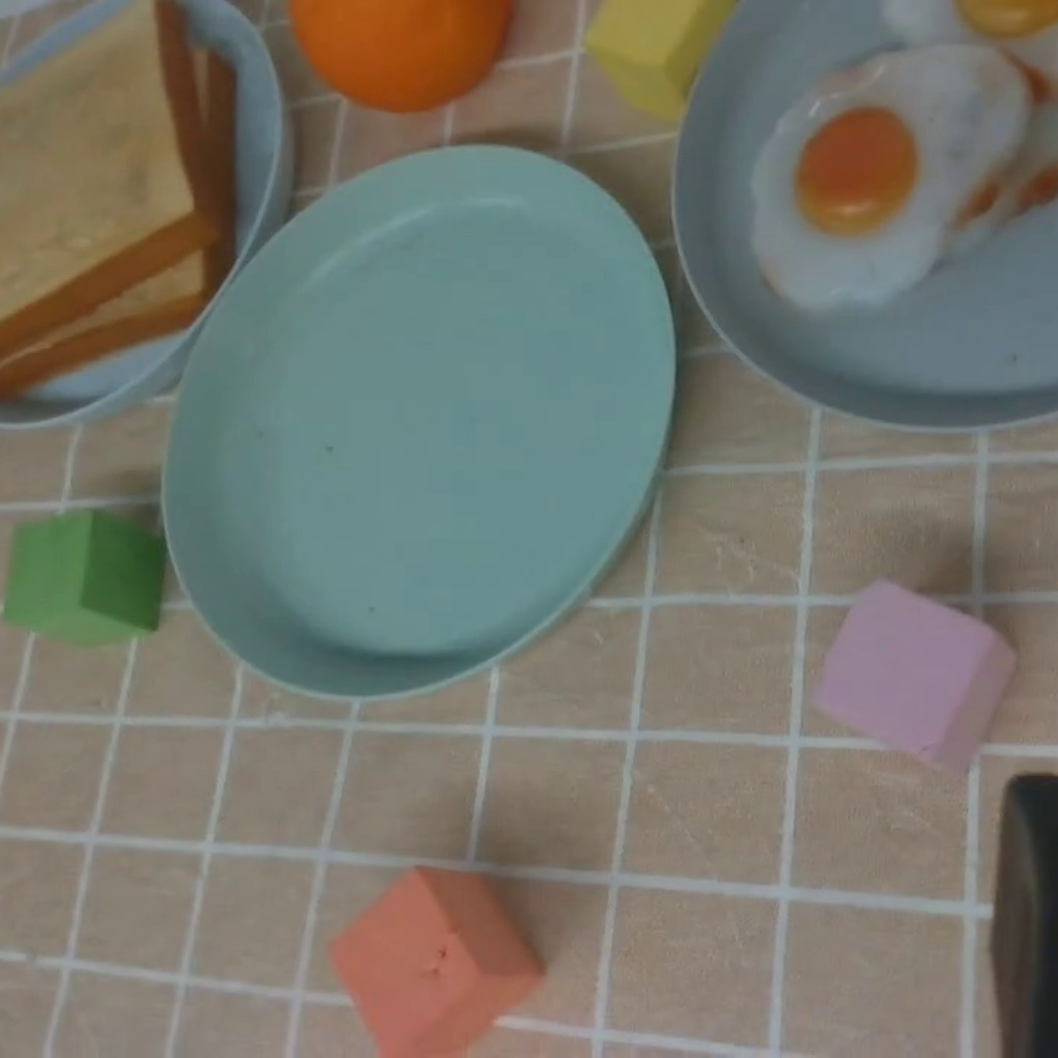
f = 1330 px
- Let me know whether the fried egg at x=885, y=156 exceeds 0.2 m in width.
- Nope
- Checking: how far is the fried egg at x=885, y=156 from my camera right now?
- Roughly 0.375 m from the viewpoint.
